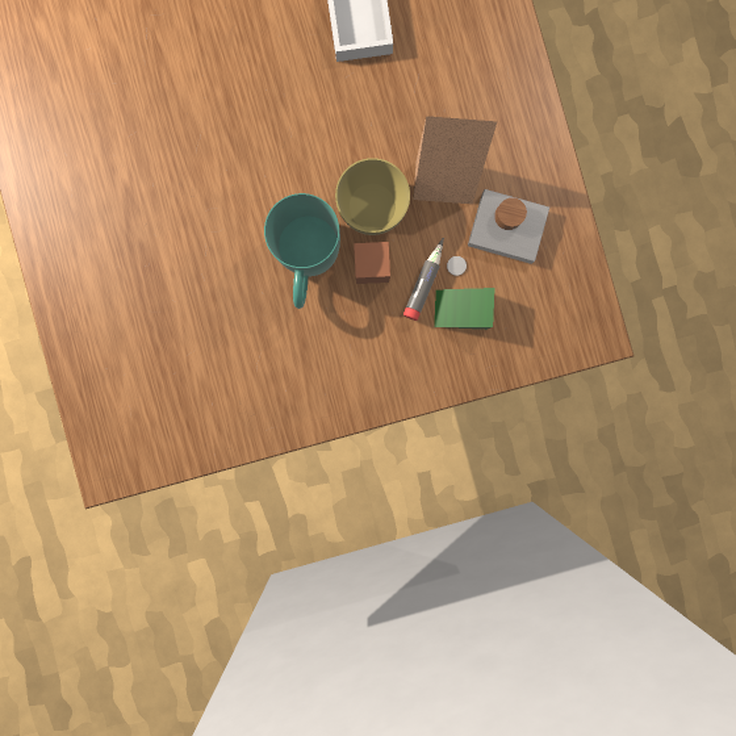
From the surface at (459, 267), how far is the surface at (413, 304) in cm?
7.2 cm

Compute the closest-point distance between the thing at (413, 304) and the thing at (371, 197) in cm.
5.1 cm

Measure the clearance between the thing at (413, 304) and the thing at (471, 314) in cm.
0.9 cm

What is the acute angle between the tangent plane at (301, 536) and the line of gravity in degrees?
90°

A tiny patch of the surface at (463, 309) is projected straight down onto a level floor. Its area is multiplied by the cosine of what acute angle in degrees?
27°

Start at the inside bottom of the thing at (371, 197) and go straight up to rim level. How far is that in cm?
3.8 cm

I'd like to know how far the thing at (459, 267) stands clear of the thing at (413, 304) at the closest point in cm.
1.0 cm

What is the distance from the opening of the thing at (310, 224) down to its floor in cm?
6.3 cm

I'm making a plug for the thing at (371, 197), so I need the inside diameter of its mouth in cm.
7.8 cm

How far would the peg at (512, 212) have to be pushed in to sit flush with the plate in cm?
1.6 cm

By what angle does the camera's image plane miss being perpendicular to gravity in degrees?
1°

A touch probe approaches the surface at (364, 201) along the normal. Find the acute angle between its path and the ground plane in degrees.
90°

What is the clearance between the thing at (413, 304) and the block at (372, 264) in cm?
2.9 cm

